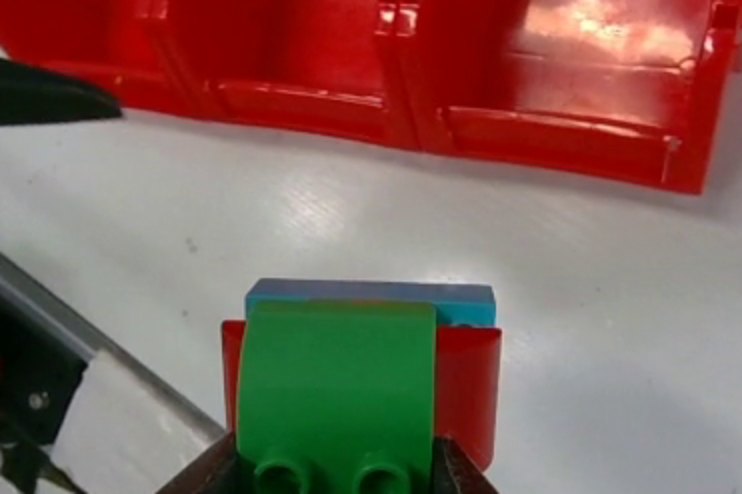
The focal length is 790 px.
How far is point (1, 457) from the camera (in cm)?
55.8
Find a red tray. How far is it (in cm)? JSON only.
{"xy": [541, 21], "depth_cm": 34.5}
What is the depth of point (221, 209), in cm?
44.0
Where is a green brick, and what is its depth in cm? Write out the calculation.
Position in the image: (337, 385)
Opposite edges: (238, 446), (430, 451)
Apparent span = √((430 - 238)² + (451 - 446)²) = 192 px
True span ≈ 3.2 cm
Distance = focal length × true span / apparent span = 790 × 3.2 / 192 = 13.2 cm
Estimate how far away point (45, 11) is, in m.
0.423
